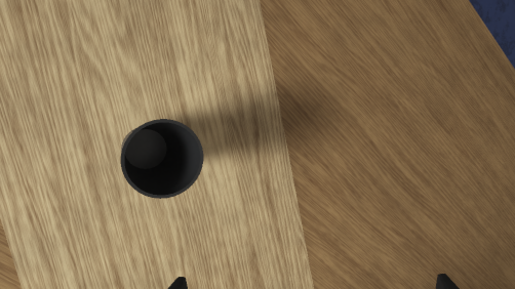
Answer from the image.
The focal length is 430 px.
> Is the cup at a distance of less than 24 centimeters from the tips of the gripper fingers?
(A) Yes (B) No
(B) No
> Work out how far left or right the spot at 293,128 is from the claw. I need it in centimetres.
left by 1.8 centimeters
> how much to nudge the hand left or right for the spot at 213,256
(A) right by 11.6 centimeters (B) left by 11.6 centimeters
(B) left by 11.6 centimeters
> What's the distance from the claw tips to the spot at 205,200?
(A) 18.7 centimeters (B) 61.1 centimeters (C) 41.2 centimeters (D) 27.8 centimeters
(C) 41.2 centimeters
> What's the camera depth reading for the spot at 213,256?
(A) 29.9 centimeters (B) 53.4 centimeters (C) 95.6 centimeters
(B) 53.4 centimeters
